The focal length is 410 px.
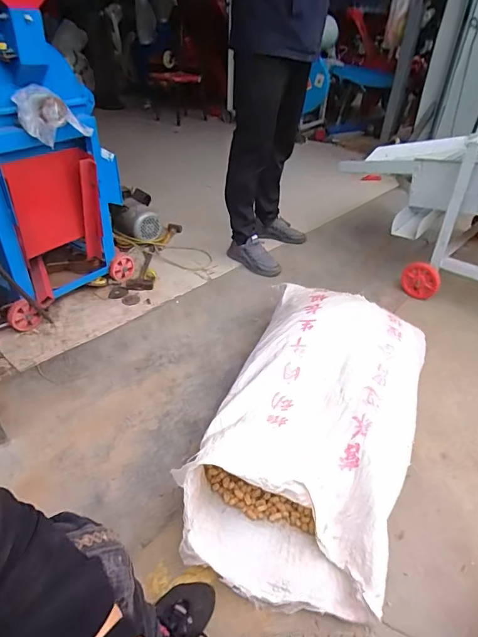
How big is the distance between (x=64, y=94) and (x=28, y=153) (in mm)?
247

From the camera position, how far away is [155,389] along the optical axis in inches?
46.99

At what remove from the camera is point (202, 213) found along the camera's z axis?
1814 millimetres

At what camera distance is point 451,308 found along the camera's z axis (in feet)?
5.006

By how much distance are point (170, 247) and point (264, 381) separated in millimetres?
981

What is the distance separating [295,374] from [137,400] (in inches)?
18.06

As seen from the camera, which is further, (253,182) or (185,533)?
(253,182)

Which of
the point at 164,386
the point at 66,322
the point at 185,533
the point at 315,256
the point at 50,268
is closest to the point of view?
the point at 185,533

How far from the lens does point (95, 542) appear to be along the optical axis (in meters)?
0.415

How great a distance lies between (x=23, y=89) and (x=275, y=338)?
3.067 ft

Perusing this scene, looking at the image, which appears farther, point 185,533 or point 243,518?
point 243,518

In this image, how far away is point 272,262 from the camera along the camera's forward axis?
5.464ft

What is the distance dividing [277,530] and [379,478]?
0.806ft

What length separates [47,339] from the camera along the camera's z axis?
129.0cm

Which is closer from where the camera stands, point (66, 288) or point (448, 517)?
point (448, 517)

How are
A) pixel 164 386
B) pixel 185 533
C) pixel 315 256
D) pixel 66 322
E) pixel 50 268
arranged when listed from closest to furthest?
pixel 185 533 < pixel 164 386 < pixel 66 322 < pixel 50 268 < pixel 315 256

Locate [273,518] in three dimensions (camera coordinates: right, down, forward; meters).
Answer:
(0.075, 0.441, 0.895)

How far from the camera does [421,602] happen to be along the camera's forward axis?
80.6 centimetres

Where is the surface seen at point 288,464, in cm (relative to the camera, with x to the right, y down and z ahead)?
(10.2, 30.0, 83.2)

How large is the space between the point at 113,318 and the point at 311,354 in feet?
2.354

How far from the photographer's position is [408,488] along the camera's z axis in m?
0.971

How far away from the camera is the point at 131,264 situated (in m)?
1.565

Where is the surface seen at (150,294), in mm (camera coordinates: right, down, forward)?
(-331, -91, 1527)
